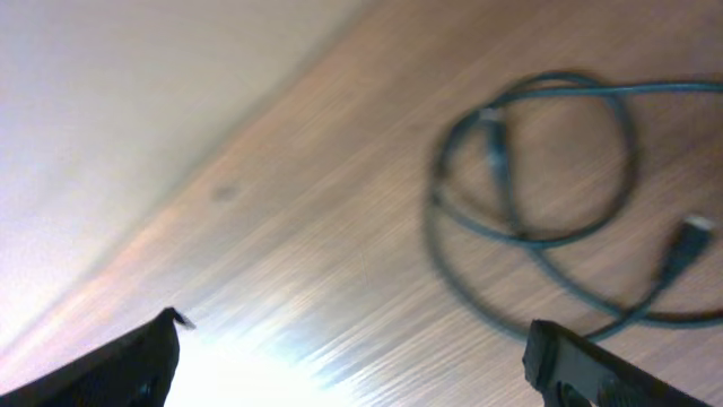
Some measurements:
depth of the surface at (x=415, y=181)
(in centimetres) 27.9 cm.
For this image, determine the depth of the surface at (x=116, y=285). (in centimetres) 39.0 cm.
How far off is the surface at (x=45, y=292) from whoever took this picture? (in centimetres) 40.3 cm.
